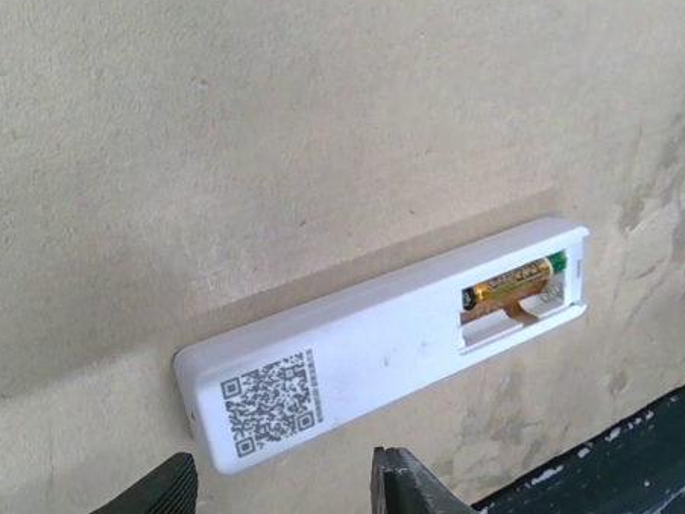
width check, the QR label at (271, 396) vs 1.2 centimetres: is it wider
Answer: Yes
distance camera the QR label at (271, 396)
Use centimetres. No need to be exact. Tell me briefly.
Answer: In camera coordinates, the QR label at (271, 396) has a depth of 19 centimetres.
